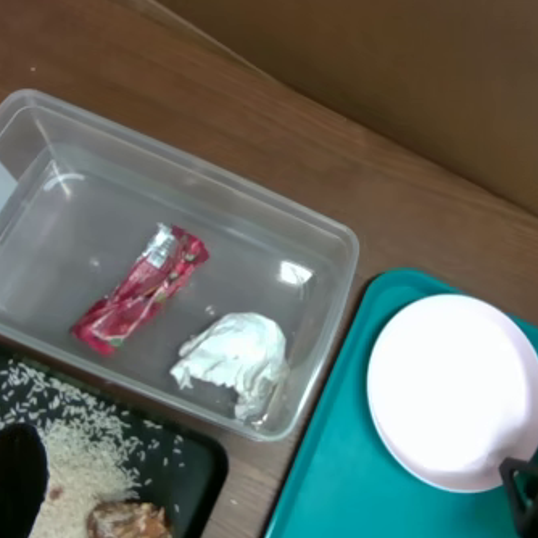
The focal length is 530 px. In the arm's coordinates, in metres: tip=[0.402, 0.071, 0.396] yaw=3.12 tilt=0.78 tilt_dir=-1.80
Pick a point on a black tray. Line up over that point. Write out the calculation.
Black tray: pixel (182, 466)
Going straight down, the gripper lands at: (202, 436)
Gap right in the picture: about -0.015 m
Gap up in the picture: about -0.025 m
Picture right, in the arm's axes = (cos(yaw), sin(yaw)) = (cos(3.12), sin(3.12)) = (-1.000, 0.022)
Picture up, in the arm's axes = (-sin(yaw), cos(yaw)) = (-0.022, -1.000)
Move = gap right * picture right + gap up * picture up = -0.015 * (-1.000, 0.022) + (-0.025) * (-0.022, -1.000) = (0.016, 0.025) m
New position = tip + move = (0.402, 0.071) + (0.016, 0.025) = (0.418, 0.096) m
Length of the move = sqrt(0.016^2 + 0.025^2) = 0.030 m
Lined up before the move (within 0.02 m)? 0.030 >= 0.02, so no
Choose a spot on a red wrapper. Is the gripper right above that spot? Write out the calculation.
Red wrapper: pixel (174, 253)
Going straight down, the gripper lands at: (202, 436)
Gap right in the picture: about -0.036 m
Gap up in the picture: about 0.159 m
Picture right, in the arm's axes = (cos(yaw), sin(yaw)) = (cos(3.12), sin(3.12)) = (-1.000, 0.022)
Picture up, in the arm's axes = (-sin(yaw), cos(yaw)) = (-0.022, -1.000)
Move = gap right * picture right + gap up * picture up = -0.036 * (-1.000, 0.022) + 0.159 * (-0.022, -1.000) = (0.033, -0.160) m
New position = tip + move = (0.402, 0.071) + (0.033, -0.160) = (0.435, -0.089) m
Length of the move = sqrt(0.033^2 + (-0.160)^2) = 0.163 m
Lined up (within 0.02 m)? 0.163 >= 0.02, so no
